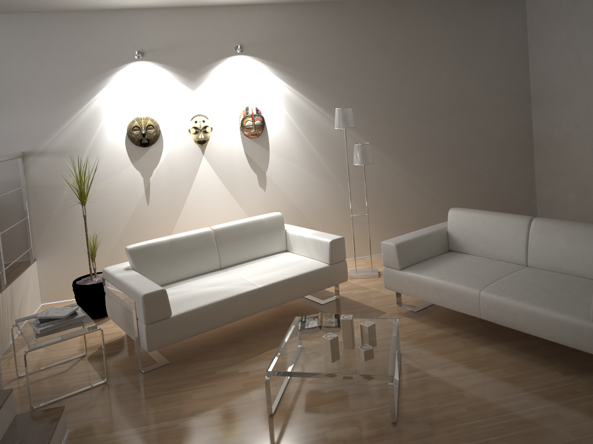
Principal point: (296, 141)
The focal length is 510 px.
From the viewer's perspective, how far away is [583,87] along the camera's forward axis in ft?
16.8

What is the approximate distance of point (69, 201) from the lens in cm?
494

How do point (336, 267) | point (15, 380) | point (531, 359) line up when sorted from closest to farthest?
point (531, 359)
point (15, 380)
point (336, 267)

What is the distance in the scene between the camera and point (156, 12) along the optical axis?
503 cm

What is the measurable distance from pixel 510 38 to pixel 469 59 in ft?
1.87

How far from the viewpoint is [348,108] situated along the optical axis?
4848 mm

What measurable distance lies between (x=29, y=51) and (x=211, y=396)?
141 inches

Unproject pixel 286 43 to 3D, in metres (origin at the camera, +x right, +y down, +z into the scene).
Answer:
(-0.11, -1.02, 5.30)

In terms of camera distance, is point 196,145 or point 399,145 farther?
point 399,145

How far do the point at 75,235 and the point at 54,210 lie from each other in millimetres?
316

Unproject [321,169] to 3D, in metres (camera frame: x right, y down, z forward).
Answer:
(0.26, 0.30, 5.44)

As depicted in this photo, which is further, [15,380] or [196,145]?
[196,145]

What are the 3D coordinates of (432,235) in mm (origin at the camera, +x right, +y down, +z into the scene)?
(1128, 779, 4196)

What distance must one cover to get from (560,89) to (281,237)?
339 centimetres

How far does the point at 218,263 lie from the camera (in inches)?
168

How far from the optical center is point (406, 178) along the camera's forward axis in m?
5.65

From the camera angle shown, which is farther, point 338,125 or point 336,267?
point 338,125

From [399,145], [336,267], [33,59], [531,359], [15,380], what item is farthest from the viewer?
[399,145]

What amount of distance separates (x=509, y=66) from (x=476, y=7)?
2.59 feet

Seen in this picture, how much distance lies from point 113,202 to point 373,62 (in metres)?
3.07

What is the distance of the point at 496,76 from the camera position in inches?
229

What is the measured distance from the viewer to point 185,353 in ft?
12.0

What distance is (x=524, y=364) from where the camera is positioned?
3131mm
